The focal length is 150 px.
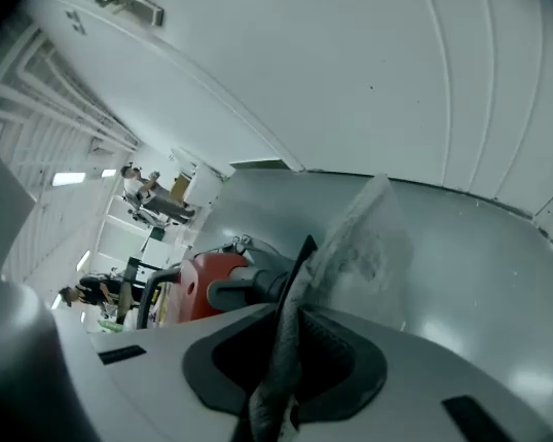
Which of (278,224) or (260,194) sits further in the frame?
(260,194)

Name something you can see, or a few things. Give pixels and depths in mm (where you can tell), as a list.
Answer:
- inlet [240, 286]: 131 mm
- bag [367, 241]

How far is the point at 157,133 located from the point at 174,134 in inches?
29.16

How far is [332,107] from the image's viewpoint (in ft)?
1.10

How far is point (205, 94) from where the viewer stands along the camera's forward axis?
21.42 inches

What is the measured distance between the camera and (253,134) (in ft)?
2.34

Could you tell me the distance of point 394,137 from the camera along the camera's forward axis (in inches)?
11.74

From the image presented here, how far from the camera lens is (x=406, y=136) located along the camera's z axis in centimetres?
27.1

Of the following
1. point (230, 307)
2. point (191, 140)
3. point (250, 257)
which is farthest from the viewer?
point (191, 140)

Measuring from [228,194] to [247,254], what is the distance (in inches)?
50.77

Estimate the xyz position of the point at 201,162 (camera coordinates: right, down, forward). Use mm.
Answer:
(-1138, -883, 2208)

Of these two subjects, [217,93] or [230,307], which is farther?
[217,93]

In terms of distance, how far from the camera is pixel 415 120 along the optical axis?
0.22m

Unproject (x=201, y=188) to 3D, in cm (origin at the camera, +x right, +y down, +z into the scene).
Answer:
(-115.1, -50.3, 228.9)

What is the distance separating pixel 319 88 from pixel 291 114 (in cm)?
15.1

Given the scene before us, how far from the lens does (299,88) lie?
33.0cm

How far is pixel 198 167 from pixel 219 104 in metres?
1.88

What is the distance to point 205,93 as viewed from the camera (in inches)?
21.10
